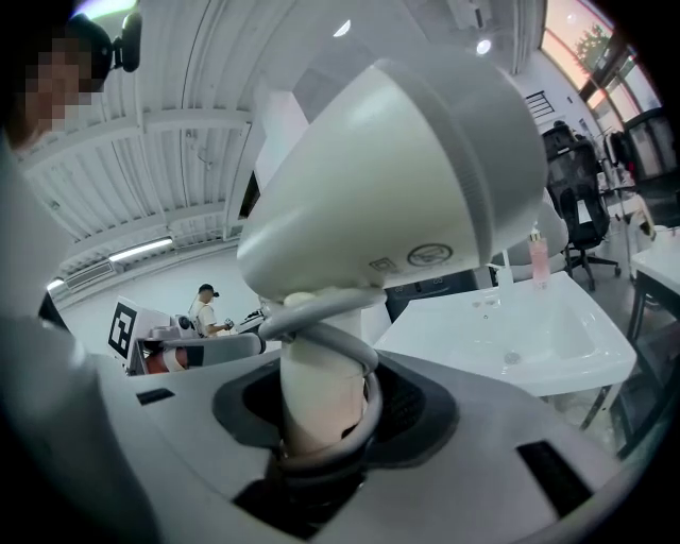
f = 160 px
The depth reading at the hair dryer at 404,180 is 4.6 cm.
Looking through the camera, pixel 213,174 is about 181.2 cm away.
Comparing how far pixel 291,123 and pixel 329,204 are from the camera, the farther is pixel 291,123.
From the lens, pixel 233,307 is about 349.5 cm away.
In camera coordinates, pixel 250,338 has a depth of 15.5 cm.
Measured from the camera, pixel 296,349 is 6.8 cm away.
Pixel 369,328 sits 90.2 cm from the camera.
